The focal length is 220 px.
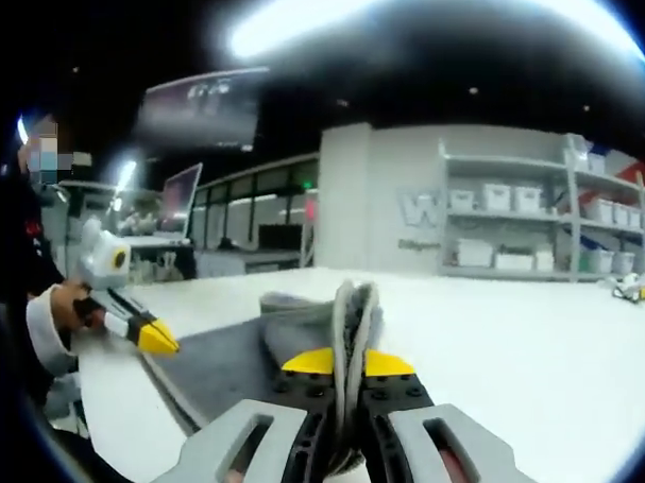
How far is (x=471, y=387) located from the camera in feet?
0.522

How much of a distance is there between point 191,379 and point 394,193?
2.741 m

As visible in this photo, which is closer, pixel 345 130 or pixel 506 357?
pixel 506 357

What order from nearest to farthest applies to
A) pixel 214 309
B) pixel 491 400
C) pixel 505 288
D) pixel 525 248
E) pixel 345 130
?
pixel 491 400
pixel 214 309
pixel 505 288
pixel 525 248
pixel 345 130

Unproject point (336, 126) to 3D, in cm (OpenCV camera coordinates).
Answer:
(17.5, -167.1, 298.2)

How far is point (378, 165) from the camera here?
2.710m

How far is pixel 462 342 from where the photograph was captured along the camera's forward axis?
271 mm

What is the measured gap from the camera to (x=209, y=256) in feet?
8.049

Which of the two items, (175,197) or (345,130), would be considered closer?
(175,197)

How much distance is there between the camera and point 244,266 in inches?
87.27

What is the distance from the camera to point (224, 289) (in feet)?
1.995

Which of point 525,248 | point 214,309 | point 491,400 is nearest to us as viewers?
point 491,400

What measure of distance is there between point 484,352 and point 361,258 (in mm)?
2567

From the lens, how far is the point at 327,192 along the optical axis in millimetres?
3012

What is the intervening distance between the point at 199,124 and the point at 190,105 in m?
0.112

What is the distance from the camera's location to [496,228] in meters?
2.024

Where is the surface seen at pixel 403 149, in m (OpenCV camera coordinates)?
(1.005, -1.184, 2.566)

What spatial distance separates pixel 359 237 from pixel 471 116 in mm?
2265

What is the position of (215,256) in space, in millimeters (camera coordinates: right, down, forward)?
(-1248, 167, 2407)

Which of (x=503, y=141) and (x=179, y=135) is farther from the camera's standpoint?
(x=503, y=141)

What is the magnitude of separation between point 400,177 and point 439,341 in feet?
8.520

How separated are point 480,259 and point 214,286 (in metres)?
2.319

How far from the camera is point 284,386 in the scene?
2.70 inches
